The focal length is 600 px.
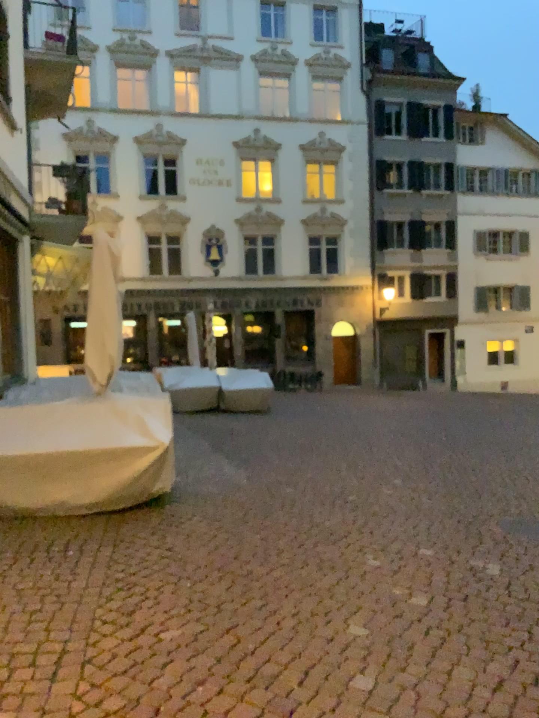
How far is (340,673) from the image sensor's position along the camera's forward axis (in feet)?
8.39

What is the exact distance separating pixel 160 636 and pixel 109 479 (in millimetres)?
2131

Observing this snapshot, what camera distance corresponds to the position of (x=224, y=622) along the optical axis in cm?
301

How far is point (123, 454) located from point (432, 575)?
2.58m

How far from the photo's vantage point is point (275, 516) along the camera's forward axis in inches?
193

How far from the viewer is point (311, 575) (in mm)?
3699

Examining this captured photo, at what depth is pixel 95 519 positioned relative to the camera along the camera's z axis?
4723 mm

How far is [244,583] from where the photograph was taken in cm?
353

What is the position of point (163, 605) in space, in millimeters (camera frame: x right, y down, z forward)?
(-559, 1351, 3197)

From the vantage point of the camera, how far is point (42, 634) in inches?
114

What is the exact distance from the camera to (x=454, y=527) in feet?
15.7

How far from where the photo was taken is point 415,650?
2.78 meters

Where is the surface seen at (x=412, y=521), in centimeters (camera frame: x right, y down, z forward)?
(117, 139, 489)

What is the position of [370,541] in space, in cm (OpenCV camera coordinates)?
(74, 139, 439)

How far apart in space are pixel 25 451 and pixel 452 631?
3380mm
